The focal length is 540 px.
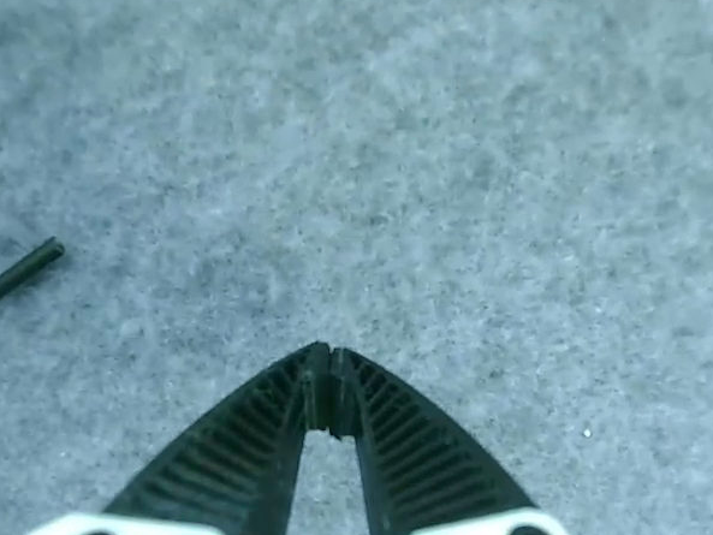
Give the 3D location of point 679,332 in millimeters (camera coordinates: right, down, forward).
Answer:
(88, 18, 147)

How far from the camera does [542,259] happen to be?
145mm

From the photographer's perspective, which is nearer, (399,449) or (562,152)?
(399,449)

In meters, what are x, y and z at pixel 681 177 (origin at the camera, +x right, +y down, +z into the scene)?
(0.084, -0.023, 0.139)

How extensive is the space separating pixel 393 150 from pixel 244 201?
0.04m

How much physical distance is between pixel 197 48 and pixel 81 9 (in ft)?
0.10

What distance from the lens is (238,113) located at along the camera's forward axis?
0.462 ft

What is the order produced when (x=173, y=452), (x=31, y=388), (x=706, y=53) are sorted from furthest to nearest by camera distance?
1. (x=31, y=388)
2. (x=706, y=53)
3. (x=173, y=452)

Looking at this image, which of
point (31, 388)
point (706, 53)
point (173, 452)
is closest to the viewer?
point (173, 452)

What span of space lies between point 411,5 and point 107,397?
0.14 meters

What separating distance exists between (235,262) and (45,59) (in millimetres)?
71

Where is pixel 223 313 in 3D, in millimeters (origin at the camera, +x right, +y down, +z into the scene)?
(-37, 13, 151)

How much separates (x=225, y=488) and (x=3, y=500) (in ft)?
0.42

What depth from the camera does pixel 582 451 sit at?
15.5cm

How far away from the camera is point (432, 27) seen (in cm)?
13.4

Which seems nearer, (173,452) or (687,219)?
(173,452)

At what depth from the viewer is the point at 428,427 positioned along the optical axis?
97 mm

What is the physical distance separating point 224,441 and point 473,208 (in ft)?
0.28

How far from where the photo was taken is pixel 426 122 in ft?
0.46

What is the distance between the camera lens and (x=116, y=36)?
0.14m

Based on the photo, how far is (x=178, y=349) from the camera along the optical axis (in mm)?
154

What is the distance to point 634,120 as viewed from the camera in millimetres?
137

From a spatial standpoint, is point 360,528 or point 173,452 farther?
point 360,528
